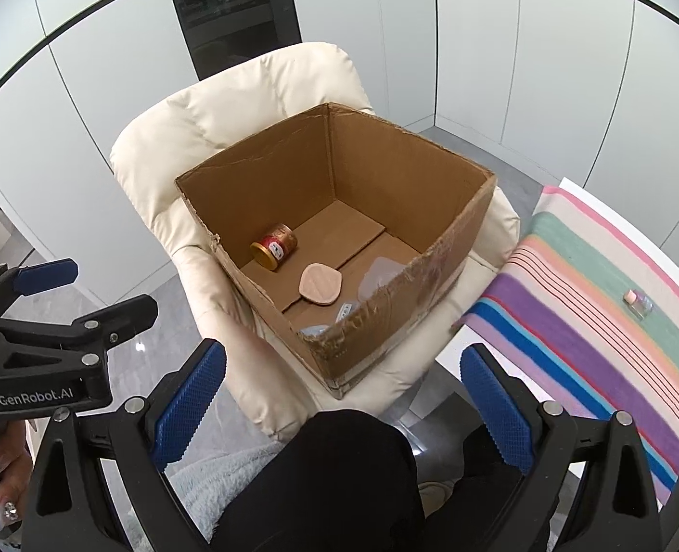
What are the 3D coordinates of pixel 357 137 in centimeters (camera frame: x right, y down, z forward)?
(2.9, -21.6, 42.9)

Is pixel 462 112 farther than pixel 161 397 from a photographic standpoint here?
Yes

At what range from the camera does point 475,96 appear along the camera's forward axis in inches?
44.66

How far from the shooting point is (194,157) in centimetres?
43.8

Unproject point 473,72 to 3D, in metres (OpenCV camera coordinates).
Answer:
(0.630, -0.943, 1.049)

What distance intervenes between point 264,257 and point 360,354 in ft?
0.873

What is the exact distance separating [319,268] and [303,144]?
0.670 ft

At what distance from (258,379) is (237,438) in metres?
0.593

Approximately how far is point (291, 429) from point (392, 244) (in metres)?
0.347

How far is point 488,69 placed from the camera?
966 mm

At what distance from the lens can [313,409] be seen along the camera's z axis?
361 mm

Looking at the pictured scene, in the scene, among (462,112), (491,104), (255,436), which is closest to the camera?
(255,436)

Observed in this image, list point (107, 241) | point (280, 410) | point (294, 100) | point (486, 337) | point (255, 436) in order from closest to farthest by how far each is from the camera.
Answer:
1. point (280, 410)
2. point (486, 337)
3. point (294, 100)
4. point (255, 436)
5. point (107, 241)

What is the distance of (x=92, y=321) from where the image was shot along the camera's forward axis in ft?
0.309

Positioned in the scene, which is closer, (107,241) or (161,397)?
(161,397)

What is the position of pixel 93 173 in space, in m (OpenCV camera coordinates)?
(-0.755, -0.302, 0.634)

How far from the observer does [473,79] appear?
1.073 meters

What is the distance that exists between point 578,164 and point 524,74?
444 mm

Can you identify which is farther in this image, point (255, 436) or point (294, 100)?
point (255, 436)

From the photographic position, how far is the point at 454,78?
115.6 cm

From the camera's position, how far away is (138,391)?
0.836 metres

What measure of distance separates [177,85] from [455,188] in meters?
0.827

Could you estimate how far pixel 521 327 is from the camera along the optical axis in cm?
35.7
